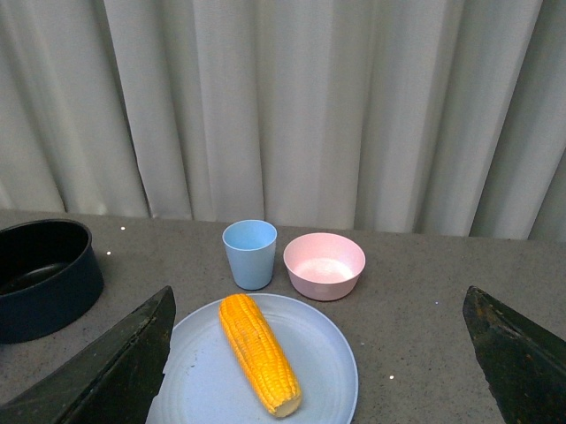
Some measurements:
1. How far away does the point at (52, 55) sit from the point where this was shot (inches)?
21.3 inches
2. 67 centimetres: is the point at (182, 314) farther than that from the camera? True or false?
False
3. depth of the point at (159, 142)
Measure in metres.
0.600 metres
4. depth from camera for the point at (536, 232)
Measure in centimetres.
64.8 centimetres
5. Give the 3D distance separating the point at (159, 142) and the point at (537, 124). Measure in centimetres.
60.9 centimetres
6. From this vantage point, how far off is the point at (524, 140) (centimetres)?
56.7 centimetres
